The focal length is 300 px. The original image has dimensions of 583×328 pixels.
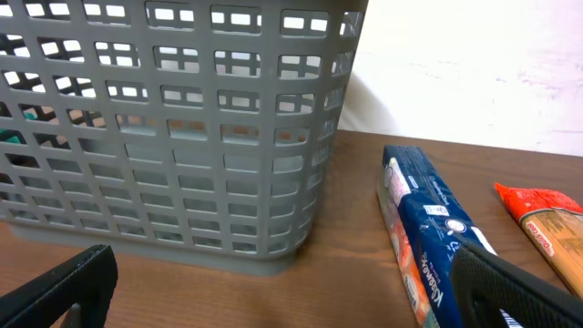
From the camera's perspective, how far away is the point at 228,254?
11.05 inches

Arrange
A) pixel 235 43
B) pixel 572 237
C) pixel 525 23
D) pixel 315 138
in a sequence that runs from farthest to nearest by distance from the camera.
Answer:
pixel 525 23, pixel 572 237, pixel 315 138, pixel 235 43

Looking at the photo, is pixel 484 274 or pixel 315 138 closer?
pixel 484 274

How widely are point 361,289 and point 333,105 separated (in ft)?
0.635

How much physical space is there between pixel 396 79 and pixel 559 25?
10.06 inches

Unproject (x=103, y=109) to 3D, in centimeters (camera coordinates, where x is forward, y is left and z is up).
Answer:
(19.3, 12.2, 3.5)

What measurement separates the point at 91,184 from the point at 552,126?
0.739m

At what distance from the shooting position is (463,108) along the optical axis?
1.859 feet

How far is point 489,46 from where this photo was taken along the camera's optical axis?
505 mm

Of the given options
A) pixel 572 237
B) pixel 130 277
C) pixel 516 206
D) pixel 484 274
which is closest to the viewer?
pixel 484 274

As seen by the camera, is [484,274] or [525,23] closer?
[484,274]

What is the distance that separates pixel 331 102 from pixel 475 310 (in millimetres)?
144

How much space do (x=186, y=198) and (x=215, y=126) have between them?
7.8 centimetres

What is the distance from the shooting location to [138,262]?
1.004ft

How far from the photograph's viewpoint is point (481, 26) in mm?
492

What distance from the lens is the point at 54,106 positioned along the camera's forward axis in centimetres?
19.7

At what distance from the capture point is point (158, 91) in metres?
0.179

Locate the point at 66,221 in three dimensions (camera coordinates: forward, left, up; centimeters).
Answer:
(28.7, 21.8, -5.8)

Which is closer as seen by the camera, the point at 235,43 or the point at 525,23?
the point at 235,43

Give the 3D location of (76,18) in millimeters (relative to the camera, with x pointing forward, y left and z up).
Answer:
(161, 116, 79)

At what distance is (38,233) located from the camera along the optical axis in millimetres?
309

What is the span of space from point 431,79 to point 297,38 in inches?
19.00

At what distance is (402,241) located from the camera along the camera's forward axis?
1.002 ft
